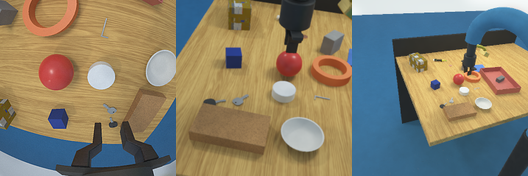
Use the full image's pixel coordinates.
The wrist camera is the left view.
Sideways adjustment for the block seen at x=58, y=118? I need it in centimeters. 11.0 cm to the left
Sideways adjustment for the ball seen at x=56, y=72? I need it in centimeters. 7.7 cm to the left
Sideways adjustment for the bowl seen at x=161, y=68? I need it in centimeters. 13.4 cm to the right
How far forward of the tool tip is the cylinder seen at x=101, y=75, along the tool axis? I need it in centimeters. approximately 11.2 cm
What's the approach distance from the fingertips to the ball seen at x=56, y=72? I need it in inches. approximately 2.8 in
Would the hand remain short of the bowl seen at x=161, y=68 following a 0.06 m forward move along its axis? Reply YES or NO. YES
